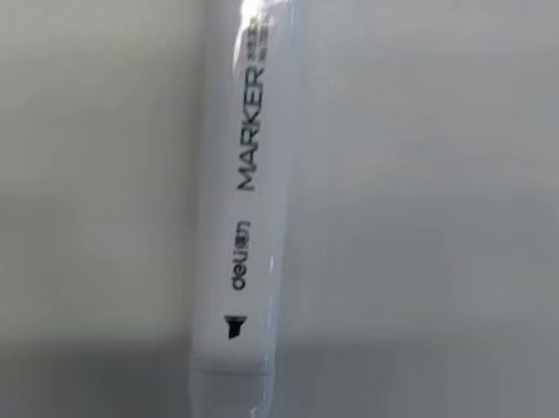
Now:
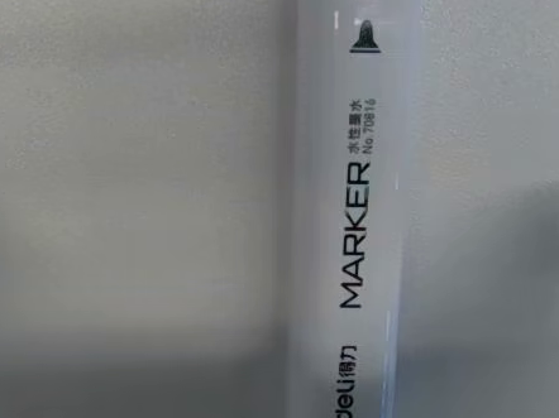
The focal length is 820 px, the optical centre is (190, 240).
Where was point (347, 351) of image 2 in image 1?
[240, 227]
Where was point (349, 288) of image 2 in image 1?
[243, 173]
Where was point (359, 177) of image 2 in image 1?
[254, 81]
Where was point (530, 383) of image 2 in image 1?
[397, 277]
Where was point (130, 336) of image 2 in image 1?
[63, 219]
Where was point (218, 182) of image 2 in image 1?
[143, 91]
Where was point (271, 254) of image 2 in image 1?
[184, 154]
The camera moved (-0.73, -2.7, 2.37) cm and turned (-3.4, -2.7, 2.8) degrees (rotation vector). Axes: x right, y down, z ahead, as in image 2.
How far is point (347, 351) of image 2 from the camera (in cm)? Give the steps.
In image 1: (240, 227)
Lens distortion: small
Corrected for the turn = (240, 227) rotated by (3.4, 2.7, -2.8) degrees = (277, 175)
Disparity in y = 175 - 351 = -176 px
Pixels from centre = 175 - 240 = -65 px
Depth = (focal length * move down - pixels from centre * move ahead) / disparity = (820 * (-2.7) - (-65) * 2.37) / (-176) = (-2214 - (-154.05)) / (-176) = -2059.95 / (-176) = 11.7 cm
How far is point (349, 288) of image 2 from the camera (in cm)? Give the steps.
In image 1: (243, 173)
Lens distortion: small
Corrected for the turn = (243, 173) rotated by (3.4, 2.7, -2.8) degrees = (278, 120)
Disparity in y = 120 - 288 = -168 px
Pixels from centre = 120 - 240 = -120 px
Depth = (focal length * move down - pixels from centre * move ahead) / disparity = (820 * (-2.7) - (-120) * 2.37) / (-168) = (-2214 - (-284.4)) / (-168) = -1929.6 / (-168) = 11.5 cm
